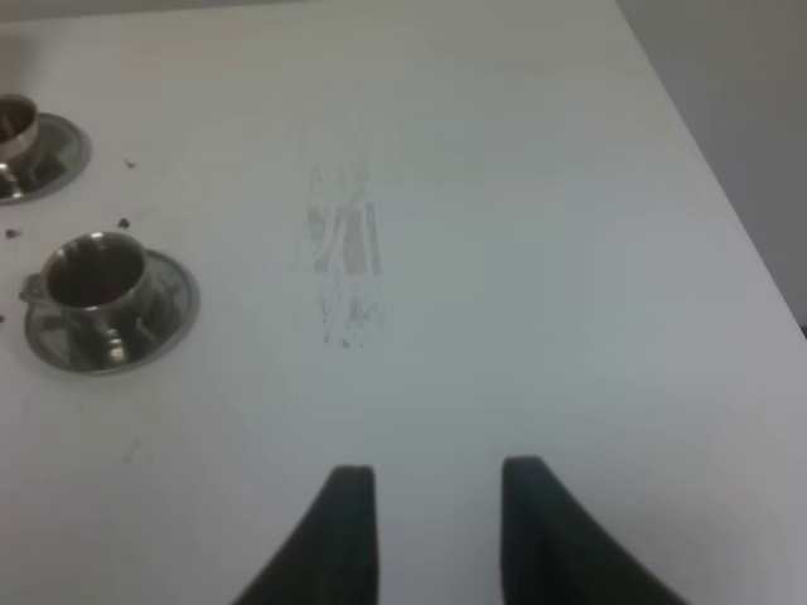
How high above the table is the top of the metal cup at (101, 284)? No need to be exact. 2 inches
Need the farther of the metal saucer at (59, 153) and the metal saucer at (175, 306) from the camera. the metal saucer at (59, 153)
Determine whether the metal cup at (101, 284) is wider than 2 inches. yes
